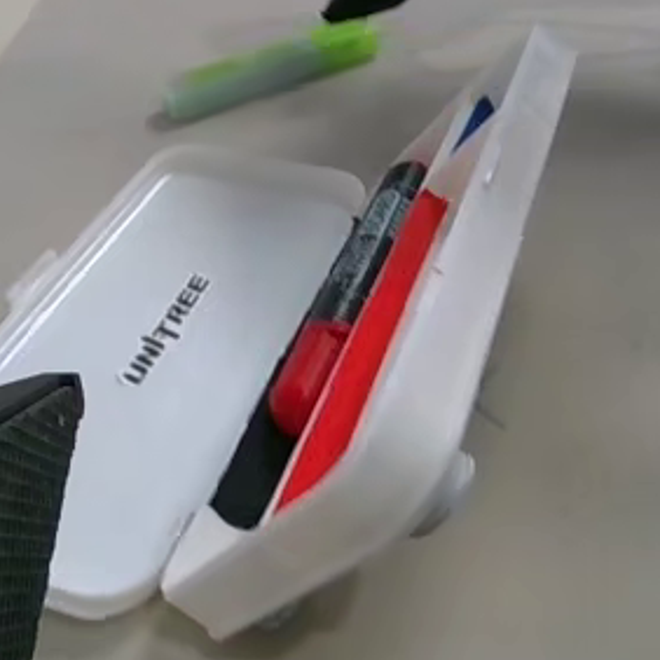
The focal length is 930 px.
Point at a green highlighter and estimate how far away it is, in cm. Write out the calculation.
Location: (326, 50)
Opposite edges: (165, 104), (378, 33)
Size in the image = √((378 - 165)² + (104 - 33)²) = 225 px
Real size ≈ 10.6 cm
Depth = focal length × real size / size in the image = 930 × 10.6 / 225 = 43.8 cm
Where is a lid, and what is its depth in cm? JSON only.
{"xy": [176, 303], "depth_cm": 30.7}
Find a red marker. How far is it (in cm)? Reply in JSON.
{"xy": [300, 382], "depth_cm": 22.5}
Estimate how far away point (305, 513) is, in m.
0.169
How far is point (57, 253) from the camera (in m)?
0.353
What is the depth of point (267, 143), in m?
0.399
